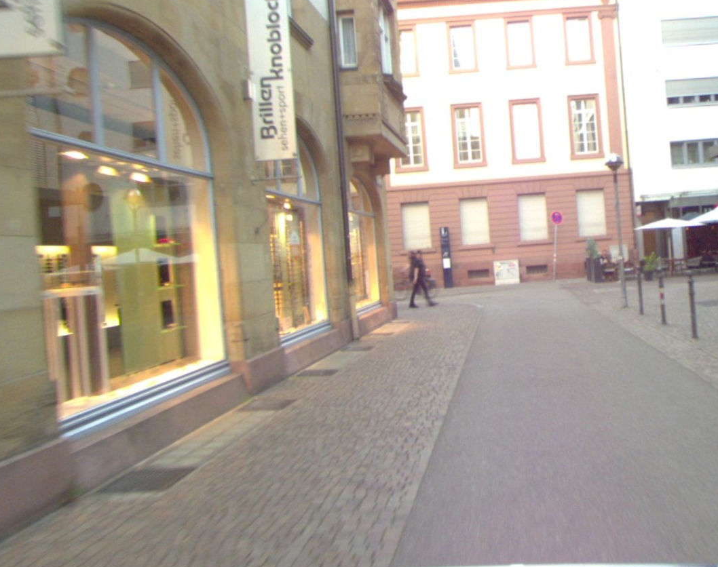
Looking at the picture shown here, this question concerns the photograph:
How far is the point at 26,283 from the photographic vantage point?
185 inches

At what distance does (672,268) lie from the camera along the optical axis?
23.5 metres

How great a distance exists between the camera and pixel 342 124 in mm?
12089

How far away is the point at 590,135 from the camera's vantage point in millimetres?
26894

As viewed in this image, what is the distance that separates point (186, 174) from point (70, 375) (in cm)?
270

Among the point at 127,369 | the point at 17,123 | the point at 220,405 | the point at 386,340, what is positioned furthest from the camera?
the point at 386,340

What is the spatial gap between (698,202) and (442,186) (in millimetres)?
11893

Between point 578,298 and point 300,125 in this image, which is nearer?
point 300,125

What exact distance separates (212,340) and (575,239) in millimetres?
22755

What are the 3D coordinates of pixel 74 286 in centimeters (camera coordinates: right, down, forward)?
(-220, 1, 585)

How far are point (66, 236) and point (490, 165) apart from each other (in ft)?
78.9

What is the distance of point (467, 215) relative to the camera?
28.4 meters

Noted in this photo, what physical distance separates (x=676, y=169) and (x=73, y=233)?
86.5 ft

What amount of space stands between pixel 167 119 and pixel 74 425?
3565mm

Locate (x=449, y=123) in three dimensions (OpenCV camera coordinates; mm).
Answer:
(4336, -7374, 28170)

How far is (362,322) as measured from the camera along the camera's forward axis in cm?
1307

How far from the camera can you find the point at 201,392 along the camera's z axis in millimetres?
6941

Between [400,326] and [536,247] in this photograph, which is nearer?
[400,326]

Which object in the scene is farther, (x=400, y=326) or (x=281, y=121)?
(x=400, y=326)

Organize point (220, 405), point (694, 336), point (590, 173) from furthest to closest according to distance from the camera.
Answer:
point (590, 173), point (694, 336), point (220, 405)

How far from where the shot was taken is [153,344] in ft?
24.8

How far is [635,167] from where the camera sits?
26.1 meters

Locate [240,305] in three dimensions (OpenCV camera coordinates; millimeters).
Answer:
(-1208, 238, 7582)
